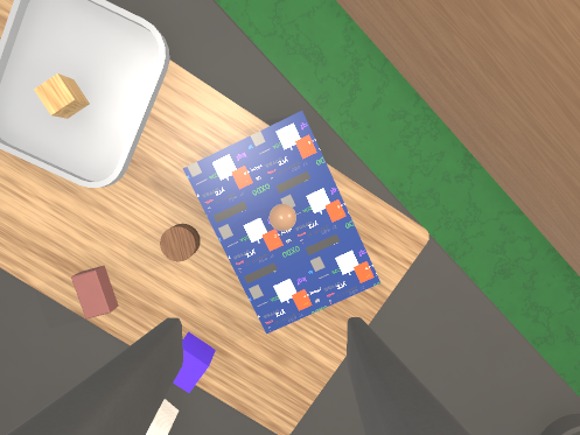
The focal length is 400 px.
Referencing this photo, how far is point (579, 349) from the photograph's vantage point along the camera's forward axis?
4.189 feet

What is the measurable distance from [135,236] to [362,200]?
242 millimetres

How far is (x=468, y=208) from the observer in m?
1.221

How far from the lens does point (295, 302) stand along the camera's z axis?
41.0 cm

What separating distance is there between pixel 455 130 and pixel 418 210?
25.5 cm

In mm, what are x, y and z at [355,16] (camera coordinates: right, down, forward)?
(183, -561, 1124)

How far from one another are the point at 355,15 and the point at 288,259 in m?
0.953

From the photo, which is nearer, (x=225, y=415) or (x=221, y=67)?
(x=221, y=67)

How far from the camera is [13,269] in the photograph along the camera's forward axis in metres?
0.431

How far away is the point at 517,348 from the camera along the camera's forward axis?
43.9 cm

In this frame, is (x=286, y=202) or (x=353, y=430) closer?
(x=286, y=202)

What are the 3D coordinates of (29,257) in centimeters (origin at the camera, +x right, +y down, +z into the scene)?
(-27.9, 4.3, 42.9)

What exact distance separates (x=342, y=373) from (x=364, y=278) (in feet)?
0.396

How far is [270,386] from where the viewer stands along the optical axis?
44.6cm

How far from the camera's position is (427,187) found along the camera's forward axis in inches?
47.78

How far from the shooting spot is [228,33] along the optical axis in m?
0.399
